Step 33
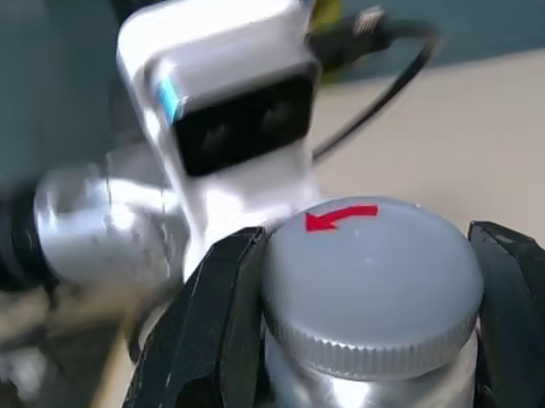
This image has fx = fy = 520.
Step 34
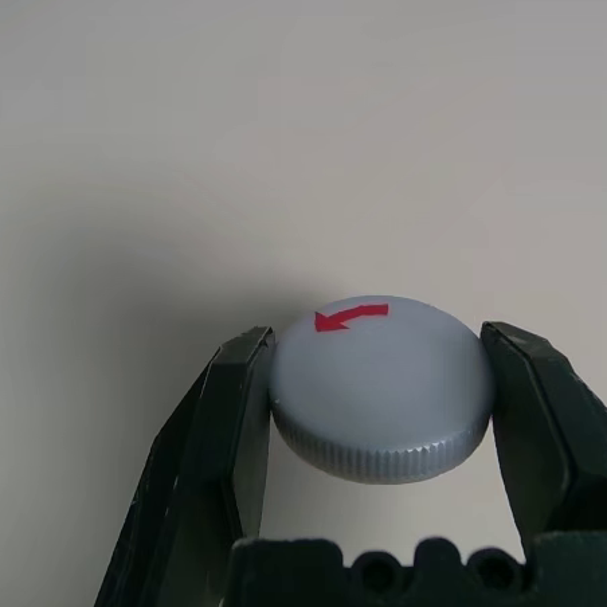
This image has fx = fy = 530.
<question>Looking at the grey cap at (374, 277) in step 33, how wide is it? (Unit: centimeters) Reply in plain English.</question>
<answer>The real width of the grey cap at (374, 277) in step 33 is roughly 5 centimetres.</answer>
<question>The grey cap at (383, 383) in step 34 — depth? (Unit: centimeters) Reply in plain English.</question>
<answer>The distance from the camera to the grey cap at (383, 383) in step 34 is 11 centimetres.</answer>
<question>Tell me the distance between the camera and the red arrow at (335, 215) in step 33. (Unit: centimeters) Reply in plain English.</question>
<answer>The camera is separated from the red arrow at (335, 215) in step 33 by 13 centimetres.</answer>
